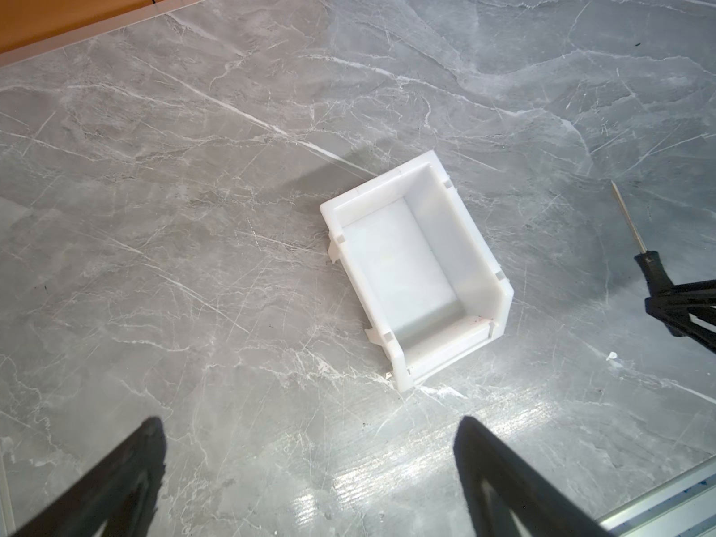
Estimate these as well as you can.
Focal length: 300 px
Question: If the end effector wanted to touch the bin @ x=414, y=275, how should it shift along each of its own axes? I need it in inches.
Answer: right by 4.3, down by 2.9, forward by 9.2

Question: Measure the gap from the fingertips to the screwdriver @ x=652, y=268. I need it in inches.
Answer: 14.5

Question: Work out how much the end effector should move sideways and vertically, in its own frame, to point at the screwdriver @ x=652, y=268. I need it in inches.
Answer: right by 12.4, down by 1.7

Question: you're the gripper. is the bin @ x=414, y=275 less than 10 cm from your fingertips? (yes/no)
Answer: no

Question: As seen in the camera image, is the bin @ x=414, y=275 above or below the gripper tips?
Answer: above

